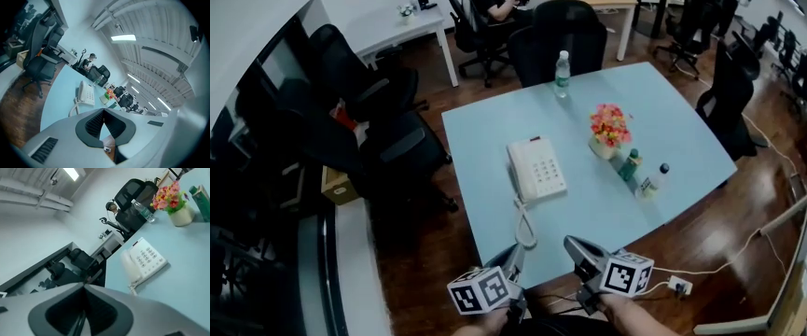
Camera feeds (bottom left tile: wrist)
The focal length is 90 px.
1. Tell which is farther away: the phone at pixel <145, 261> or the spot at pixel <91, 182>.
The spot at pixel <91, 182>, it's more distant.
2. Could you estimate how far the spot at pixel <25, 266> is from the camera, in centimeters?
Somewhere near 95.6 cm.
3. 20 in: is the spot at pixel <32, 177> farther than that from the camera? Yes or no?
Yes
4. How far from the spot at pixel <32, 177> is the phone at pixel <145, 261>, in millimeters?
approx 2609 mm
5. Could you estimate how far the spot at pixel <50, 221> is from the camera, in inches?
I'd say 92.7 in.
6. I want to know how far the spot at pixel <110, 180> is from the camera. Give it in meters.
2.442 m from the camera.
